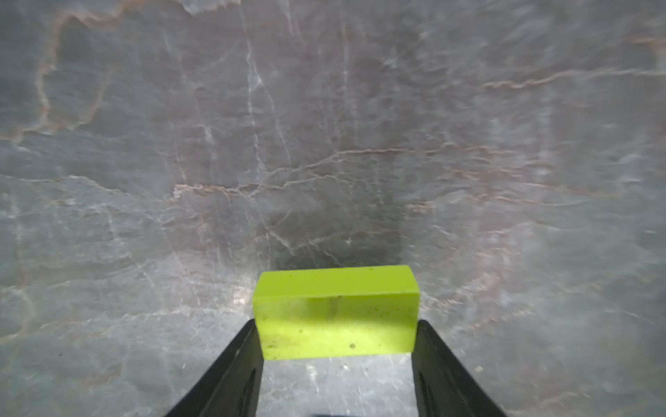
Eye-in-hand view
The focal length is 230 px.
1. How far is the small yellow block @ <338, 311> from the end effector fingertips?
14 mm from the fingertips.
